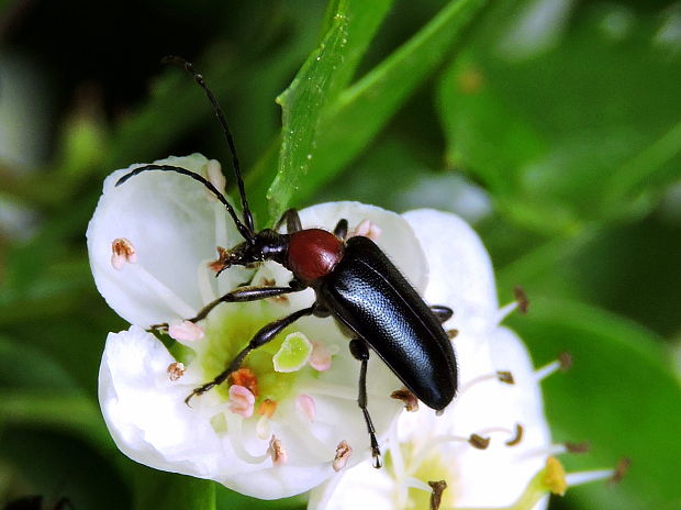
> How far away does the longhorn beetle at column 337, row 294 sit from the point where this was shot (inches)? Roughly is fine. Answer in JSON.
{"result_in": 2}
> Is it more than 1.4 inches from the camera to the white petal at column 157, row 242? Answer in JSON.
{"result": true}
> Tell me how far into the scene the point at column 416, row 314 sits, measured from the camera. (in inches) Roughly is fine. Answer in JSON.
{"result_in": 2}
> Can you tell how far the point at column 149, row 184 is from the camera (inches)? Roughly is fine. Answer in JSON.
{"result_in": 2}
